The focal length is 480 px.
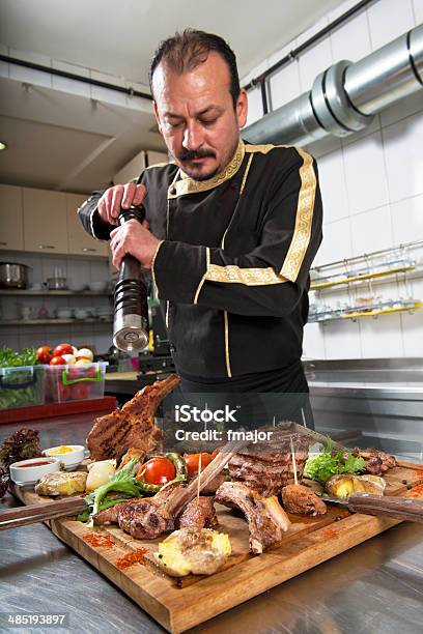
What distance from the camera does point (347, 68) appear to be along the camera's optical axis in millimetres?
2570

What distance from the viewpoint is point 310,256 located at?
1159mm

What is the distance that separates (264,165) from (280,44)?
8.49 feet

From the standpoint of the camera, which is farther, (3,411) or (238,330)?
(3,411)

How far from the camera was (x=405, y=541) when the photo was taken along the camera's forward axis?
0.66 metres

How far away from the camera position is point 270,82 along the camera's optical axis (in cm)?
360

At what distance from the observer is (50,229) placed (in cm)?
517

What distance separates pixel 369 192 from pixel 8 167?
12.0 ft

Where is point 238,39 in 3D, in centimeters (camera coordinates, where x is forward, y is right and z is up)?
(335, 19, 194)

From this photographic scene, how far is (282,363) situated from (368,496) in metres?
0.68

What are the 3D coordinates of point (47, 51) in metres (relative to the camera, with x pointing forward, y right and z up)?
(3.40, -1.16, 1.88)

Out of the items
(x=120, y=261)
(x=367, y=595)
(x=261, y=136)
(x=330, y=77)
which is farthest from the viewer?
(x=261, y=136)

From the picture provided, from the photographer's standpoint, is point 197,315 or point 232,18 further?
point 232,18

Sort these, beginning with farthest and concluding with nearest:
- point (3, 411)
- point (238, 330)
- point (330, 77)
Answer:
point (330, 77)
point (3, 411)
point (238, 330)

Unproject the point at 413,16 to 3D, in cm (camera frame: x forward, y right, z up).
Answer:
(260, 109, 163)

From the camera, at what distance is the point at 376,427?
6.72ft

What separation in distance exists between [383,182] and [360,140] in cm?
33

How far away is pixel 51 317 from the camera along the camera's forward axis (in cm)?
530

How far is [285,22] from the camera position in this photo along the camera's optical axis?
3.15 meters

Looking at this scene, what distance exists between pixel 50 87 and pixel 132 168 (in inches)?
49.0

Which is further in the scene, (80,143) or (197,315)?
(80,143)

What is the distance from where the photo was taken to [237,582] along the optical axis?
1.78ft

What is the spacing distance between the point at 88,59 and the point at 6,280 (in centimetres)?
230
